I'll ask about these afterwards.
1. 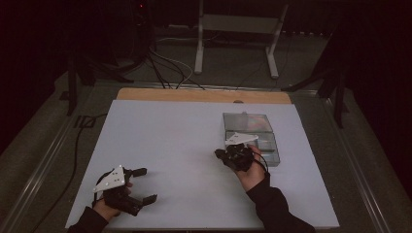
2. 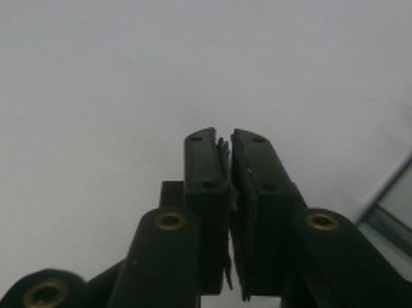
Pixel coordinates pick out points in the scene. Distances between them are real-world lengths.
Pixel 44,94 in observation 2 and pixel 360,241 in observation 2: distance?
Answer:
8.0 in.
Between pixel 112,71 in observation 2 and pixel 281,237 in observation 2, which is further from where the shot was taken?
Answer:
Pixel 112,71 in observation 2.
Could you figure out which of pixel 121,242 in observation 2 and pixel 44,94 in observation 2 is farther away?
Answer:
Pixel 44,94 in observation 2.
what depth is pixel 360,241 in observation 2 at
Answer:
2.6 in.
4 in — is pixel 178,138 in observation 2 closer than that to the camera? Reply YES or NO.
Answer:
NO.
